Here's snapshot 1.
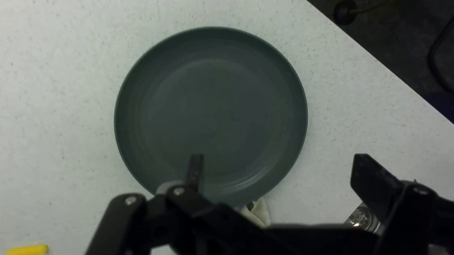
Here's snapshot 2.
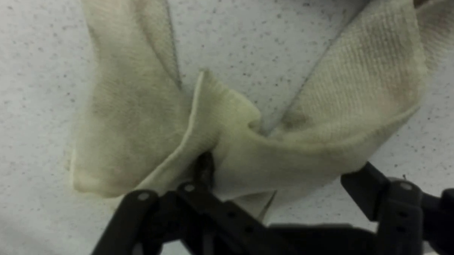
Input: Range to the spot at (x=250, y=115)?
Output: ~0.155 metres
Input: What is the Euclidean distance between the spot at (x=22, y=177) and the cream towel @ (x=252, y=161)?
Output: ~0.179 metres
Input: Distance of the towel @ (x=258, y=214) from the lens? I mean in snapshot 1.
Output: ~0.427 metres
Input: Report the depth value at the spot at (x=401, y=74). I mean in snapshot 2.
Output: ~0.129 metres
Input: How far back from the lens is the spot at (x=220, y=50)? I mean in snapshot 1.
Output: ~0.363 metres
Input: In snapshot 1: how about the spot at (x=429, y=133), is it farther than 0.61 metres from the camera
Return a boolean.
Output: false
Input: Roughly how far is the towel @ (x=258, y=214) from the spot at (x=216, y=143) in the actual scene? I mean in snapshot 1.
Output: ~0.130 metres
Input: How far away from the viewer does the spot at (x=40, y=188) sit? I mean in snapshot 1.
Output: ~0.389 metres
